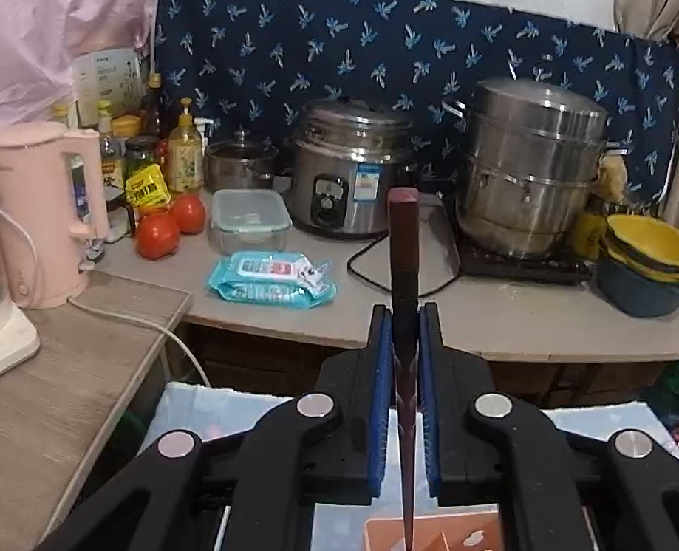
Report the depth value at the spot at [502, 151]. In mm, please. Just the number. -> 757
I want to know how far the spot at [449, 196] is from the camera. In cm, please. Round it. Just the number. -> 108
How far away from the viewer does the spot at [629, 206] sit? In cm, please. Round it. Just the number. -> 89
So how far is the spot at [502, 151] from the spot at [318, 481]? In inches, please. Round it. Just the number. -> 31
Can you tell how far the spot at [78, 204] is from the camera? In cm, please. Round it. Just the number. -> 60
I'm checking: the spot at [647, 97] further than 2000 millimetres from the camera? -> No
